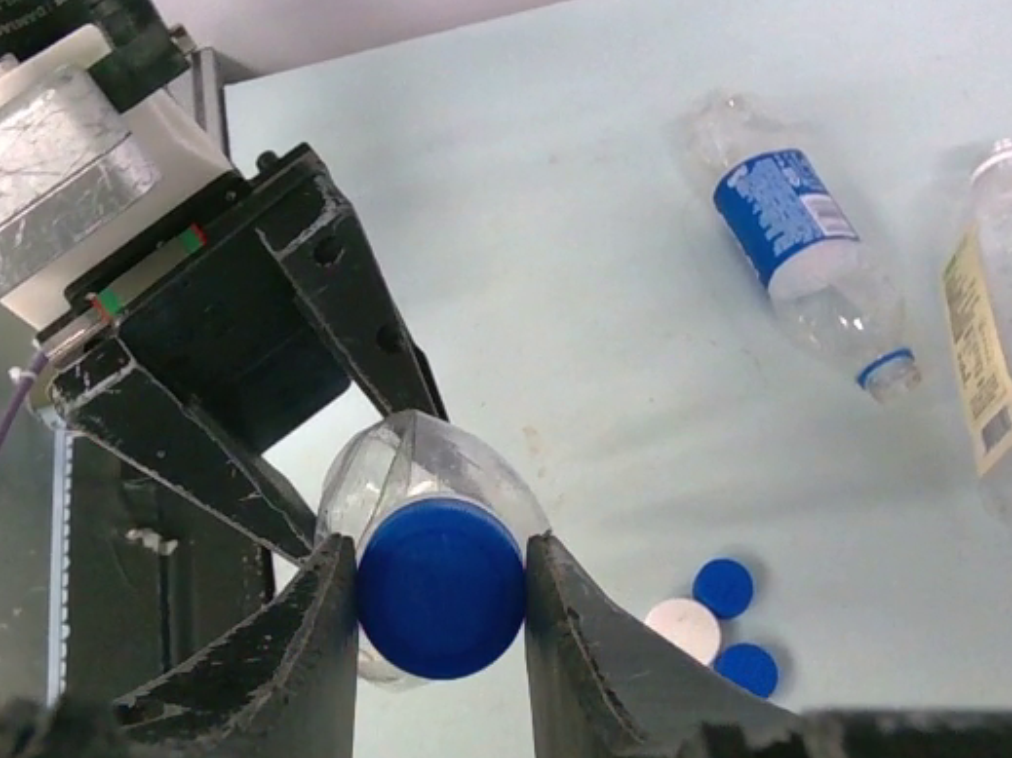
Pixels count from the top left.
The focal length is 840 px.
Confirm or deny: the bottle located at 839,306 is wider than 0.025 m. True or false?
True
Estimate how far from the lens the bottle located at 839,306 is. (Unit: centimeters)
46.5 cm
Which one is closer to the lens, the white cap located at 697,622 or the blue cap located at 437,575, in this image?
The blue cap
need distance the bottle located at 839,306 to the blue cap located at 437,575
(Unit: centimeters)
40.9 cm
